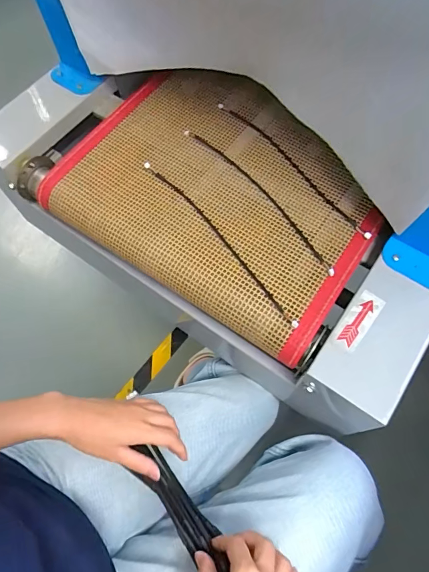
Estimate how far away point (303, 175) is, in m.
0.500
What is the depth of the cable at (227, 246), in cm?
45.8
